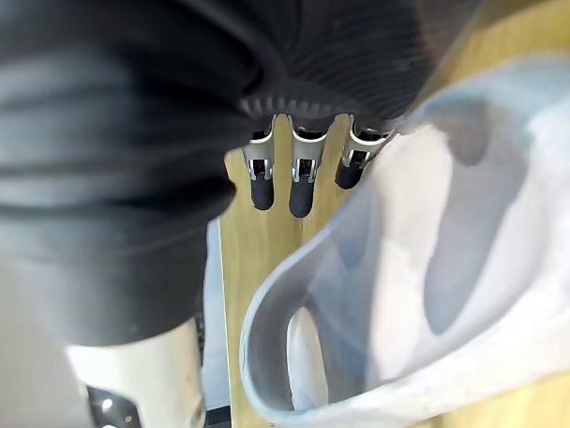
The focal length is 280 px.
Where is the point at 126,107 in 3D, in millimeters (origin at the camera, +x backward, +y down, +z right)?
(-40, -15, -22)

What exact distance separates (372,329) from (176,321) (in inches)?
4.94

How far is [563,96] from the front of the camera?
3.13 inches

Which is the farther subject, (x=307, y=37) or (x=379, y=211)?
(x=379, y=211)

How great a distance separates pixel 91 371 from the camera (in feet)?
0.18

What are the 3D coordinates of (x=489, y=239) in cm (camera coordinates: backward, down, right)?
(-10.8, 1.0, 7.8)

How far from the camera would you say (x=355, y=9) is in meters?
0.05

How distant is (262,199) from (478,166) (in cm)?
10.6

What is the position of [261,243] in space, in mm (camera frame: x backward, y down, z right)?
(-259, 28, -22)

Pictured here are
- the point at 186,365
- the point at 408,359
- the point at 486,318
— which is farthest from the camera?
the point at 408,359

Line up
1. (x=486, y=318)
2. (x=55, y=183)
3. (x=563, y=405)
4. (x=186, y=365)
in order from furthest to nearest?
(x=486, y=318) > (x=563, y=405) > (x=186, y=365) > (x=55, y=183)

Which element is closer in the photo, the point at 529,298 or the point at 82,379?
the point at 82,379

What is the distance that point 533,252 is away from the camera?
3.52 inches

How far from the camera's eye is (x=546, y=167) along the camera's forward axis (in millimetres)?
81

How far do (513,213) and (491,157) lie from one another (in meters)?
0.02

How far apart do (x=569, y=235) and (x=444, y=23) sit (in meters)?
0.07

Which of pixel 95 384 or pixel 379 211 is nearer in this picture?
pixel 95 384

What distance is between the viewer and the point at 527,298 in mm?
82

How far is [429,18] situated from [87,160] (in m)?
0.07

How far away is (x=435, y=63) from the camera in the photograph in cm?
6.7

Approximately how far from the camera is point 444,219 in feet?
0.41

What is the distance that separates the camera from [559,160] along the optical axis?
7.8 cm

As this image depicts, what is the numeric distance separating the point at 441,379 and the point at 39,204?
0.12 m
